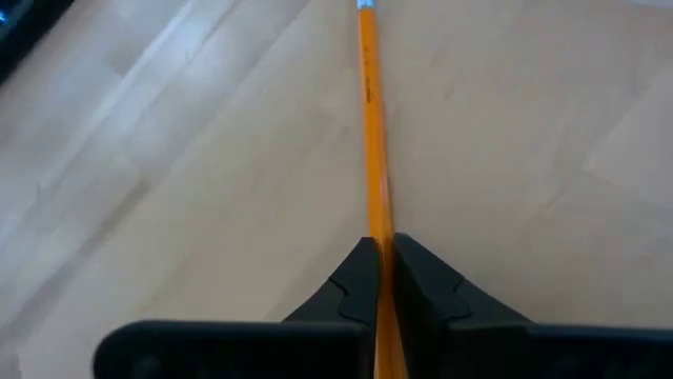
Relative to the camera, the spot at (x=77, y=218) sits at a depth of 16.0 cm.
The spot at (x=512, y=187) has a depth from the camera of 9.3 cm.
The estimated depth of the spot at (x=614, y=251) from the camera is 8.1 cm.
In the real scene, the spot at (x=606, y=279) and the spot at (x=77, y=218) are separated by 20.4 cm, point to point.
